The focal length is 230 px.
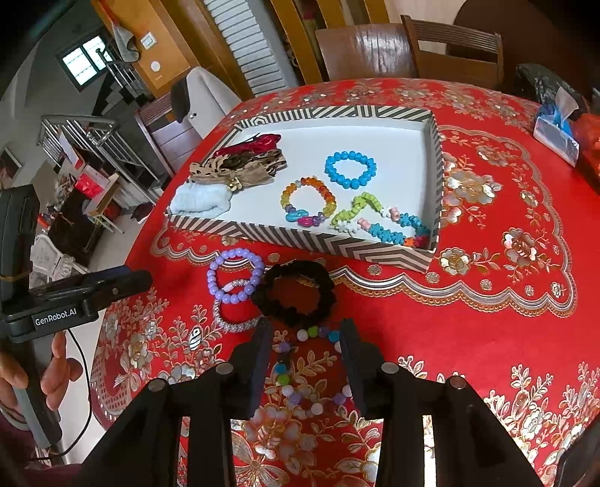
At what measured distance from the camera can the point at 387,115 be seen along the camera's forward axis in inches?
10.03

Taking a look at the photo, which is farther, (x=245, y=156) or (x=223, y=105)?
(x=223, y=105)

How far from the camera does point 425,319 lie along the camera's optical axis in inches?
6.18

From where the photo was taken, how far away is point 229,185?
27.3cm

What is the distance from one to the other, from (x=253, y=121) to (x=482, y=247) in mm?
389

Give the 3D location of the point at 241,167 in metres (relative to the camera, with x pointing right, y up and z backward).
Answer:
(-0.082, 0.132, -0.284)

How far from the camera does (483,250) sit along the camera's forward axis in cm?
16.3

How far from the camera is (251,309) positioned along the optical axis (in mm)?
207

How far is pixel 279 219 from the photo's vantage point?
0.804ft

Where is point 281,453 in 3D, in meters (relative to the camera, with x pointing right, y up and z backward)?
(-0.017, -0.149, -0.138)

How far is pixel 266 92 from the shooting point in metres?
0.884

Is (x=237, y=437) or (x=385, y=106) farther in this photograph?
(x=385, y=106)

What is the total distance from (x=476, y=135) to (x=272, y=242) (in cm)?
33.3

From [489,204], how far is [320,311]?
20.9 cm

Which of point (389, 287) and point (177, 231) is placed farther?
point (177, 231)

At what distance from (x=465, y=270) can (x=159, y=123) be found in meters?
1.132

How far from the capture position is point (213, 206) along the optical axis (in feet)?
0.892

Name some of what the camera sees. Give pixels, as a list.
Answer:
- pastel bead bracelet (300, 370)
- green-and-teal strand (378, 221)
